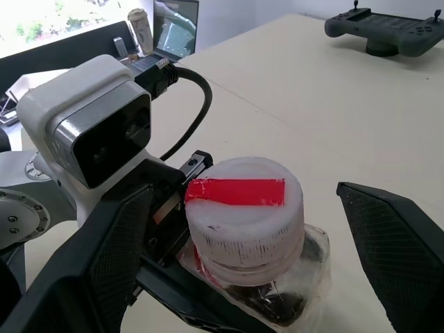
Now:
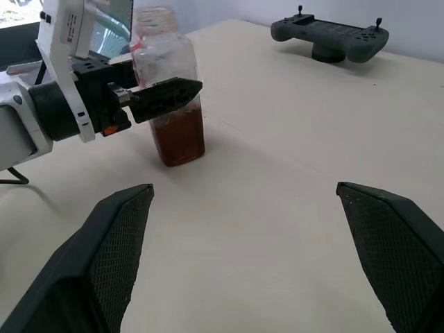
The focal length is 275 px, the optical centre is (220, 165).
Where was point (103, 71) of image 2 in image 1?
moved
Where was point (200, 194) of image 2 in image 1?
hidden
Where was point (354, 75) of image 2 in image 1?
[407, 69]
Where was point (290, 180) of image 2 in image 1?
[325, 167]
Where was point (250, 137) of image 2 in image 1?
[294, 129]
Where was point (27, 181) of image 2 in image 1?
hidden
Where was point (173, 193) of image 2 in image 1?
hidden
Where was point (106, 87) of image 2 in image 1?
moved
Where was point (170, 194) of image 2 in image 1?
hidden
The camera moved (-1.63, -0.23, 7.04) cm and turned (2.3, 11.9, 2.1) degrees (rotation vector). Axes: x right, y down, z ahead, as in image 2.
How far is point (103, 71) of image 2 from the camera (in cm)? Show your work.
Same point in image 1: it moved, so can't triangulate
Depth ≈ 24.0 cm
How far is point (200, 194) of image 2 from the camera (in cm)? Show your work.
Same point in image 1: hidden, so can't triangulate
Depth ≈ 28.4 cm
